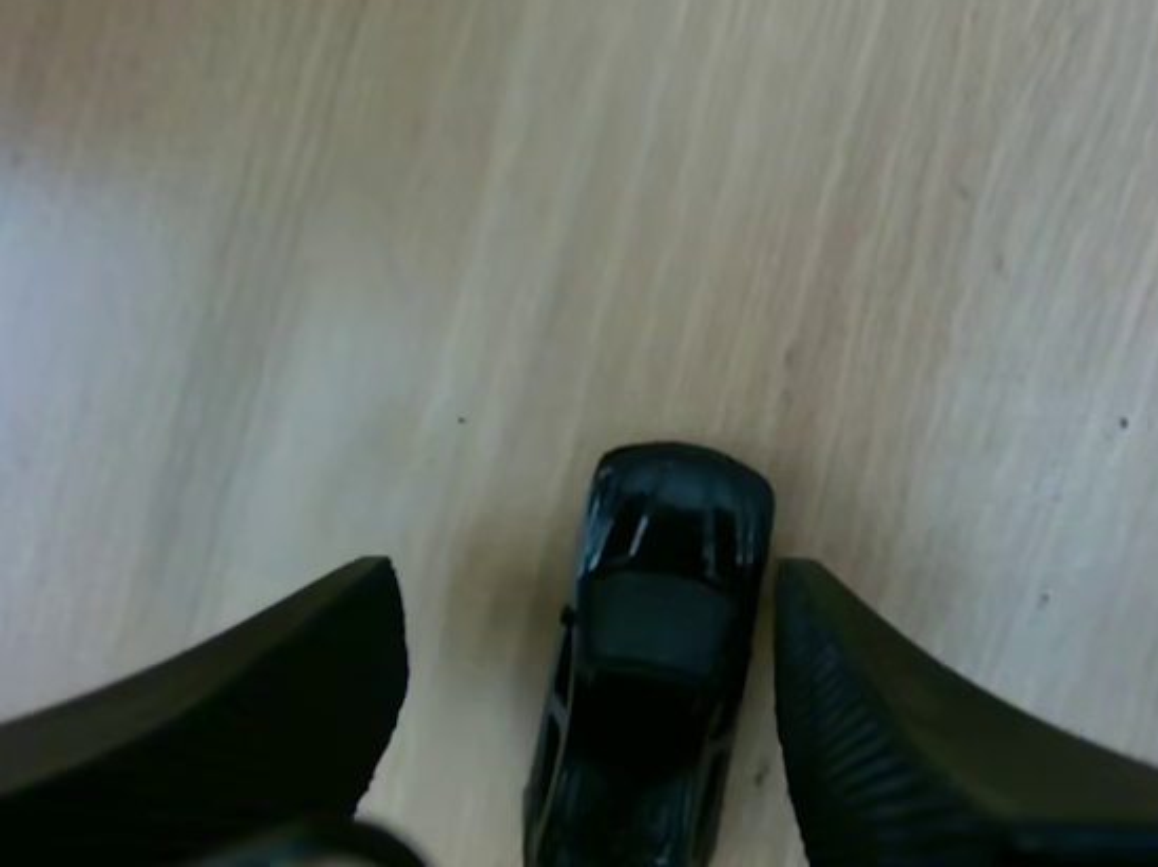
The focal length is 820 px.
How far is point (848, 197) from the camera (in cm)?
13.2
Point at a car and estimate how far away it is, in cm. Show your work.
Location: (654, 633)
Opposite edges: (559, 646), (745, 681)
Size in pixels = √((745 − 559)² + (681 − 646)²) = 189 px
Physical size ≈ 2.8 cm
Depth = focal length × physical size ÷ size in pixels = 820 × 2.8 ÷ 189 = 12.1 cm
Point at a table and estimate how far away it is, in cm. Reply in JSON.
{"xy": [948, 171], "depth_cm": 13.1}
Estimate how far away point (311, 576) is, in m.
0.14
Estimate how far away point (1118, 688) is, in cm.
12.8
